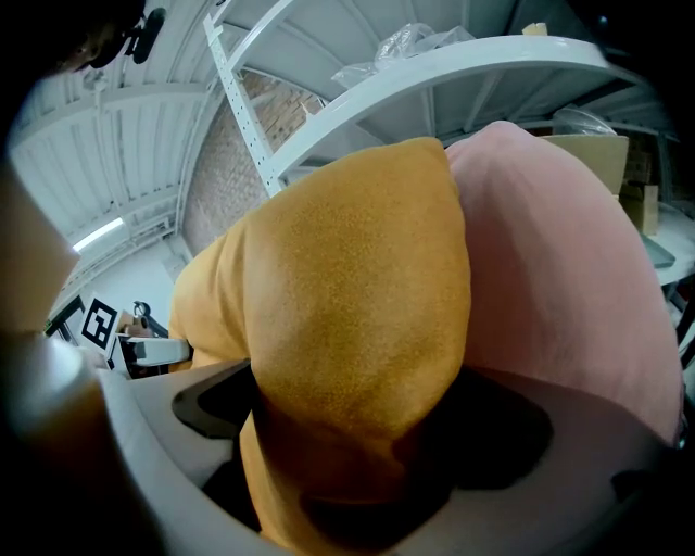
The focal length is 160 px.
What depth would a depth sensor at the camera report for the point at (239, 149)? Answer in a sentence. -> It's roughly 104 centimeters from the lens.
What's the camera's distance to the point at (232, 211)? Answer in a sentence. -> The depth is 149 centimeters.
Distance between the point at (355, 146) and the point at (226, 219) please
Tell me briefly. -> Roughly 197 centimeters.
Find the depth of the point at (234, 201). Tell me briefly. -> Roughly 140 centimeters from the viewpoint.
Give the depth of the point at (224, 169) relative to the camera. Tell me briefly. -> 124 centimeters or so.
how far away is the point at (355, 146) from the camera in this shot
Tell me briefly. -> Estimated at 37 centimeters.
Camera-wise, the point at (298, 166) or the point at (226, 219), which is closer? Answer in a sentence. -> That's the point at (298, 166).
